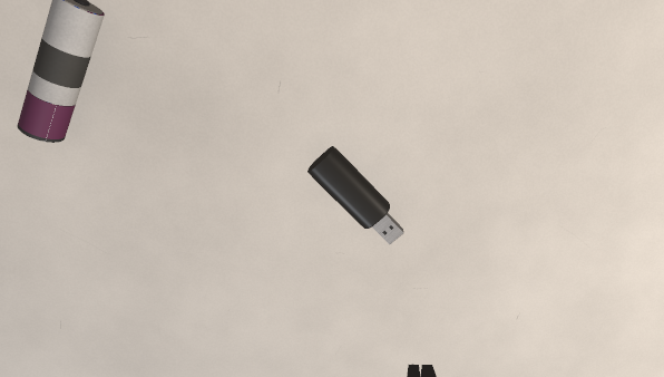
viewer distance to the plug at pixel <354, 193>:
18 centimetres
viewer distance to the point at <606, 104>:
17 centimetres
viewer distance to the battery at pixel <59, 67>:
16 centimetres
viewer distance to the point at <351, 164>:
18 centimetres
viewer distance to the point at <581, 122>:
17 centimetres
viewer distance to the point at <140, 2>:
17 centimetres
